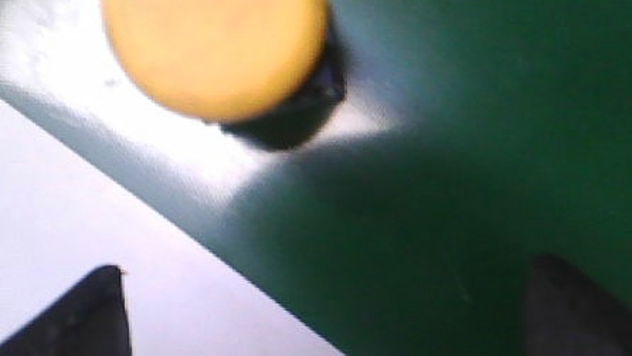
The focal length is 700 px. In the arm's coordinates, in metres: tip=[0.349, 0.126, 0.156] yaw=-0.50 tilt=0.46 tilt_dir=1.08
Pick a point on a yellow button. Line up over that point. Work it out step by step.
Yellow button: pixel (217, 4)
Where the gripper would land: (341, 271)
Gap right in the image ≈ -0.016 m
Gap up in the image ≈ 0.047 m
Image right, in the arm's axes = (cos(yaw), sin(yaw)) = (cos(-0.50), sin(-0.50)) = (0.878, -0.479)
Image up, in the arm's axes = (-sin(yaw), cos(yaw)) = (0.479, 0.878)
Move = gap right × image right + gap up × image up = -0.016 × (0.878, -0.479) + 0.047 × (0.479, 0.878) = (0.008, 0.049) m
Goal = tip + move = (0.349, 0.126) + (0.008, 0.049) = (0.357, 0.175) m
Distance to move = √(0.008² + 0.049²) = 0.050 m
Lined up before the move (within 0.02 m)? 0.050 ≥ 0.02, so no
